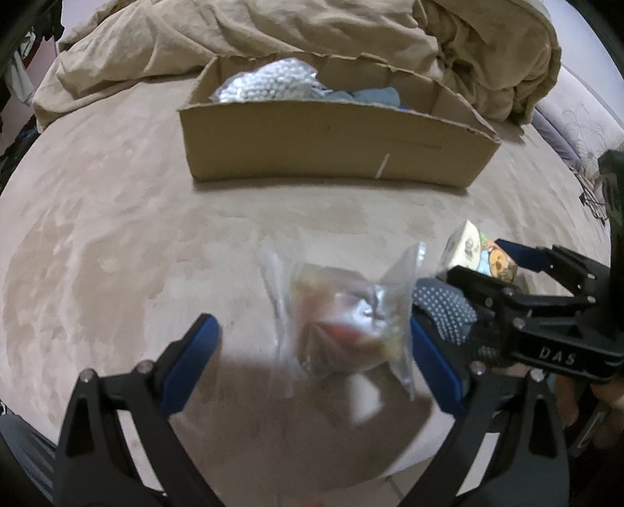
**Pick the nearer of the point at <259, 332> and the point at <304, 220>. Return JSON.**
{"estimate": "point at <259, 332>"}

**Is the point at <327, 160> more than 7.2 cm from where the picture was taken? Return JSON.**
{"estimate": true}

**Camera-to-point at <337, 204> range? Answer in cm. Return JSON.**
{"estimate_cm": 16.5}

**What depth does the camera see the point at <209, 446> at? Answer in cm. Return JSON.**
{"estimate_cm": 8.9}

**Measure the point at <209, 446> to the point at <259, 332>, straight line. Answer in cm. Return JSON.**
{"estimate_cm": 7.6}

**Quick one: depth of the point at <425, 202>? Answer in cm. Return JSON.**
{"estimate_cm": 18.2}

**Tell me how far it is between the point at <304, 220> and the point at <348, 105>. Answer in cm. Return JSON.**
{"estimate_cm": 7.8}

